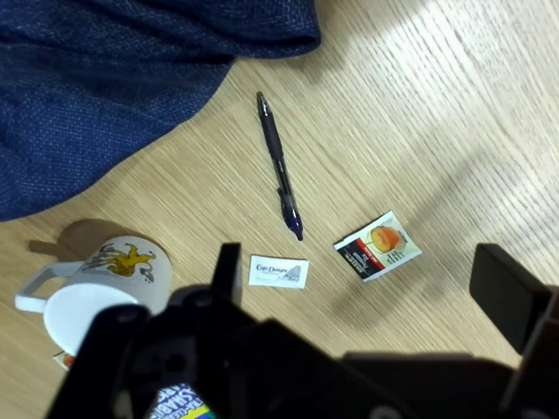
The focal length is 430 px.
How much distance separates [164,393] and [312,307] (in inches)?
8.95

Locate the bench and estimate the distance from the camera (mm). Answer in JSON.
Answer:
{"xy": [400, 134], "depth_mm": 351}

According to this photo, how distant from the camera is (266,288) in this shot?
1.437 feet

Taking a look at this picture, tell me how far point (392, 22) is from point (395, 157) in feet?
0.347

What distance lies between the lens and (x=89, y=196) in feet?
1.298

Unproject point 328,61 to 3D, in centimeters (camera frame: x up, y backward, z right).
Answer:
(11.3, -32.7, 3.7)

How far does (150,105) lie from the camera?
0.332 metres

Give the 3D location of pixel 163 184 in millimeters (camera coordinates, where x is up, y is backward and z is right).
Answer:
(22, -386, -105)

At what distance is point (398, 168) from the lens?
0.366 meters

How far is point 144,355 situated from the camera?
0.338 feet

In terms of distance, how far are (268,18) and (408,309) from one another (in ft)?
1.041

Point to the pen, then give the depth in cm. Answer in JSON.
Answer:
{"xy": [278, 164], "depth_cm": 36.2}

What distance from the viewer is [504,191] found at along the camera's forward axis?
372 mm

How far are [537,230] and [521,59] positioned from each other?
6.15 inches

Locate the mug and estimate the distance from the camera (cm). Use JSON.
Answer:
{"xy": [105, 284], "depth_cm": 33.4}

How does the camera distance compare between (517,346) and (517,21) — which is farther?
(517,21)

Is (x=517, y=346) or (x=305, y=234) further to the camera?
(x=305, y=234)

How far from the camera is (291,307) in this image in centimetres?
44.9

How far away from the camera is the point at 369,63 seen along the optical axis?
0.326 metres

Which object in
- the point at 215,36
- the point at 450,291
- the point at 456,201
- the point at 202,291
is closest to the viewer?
the point at 202,291
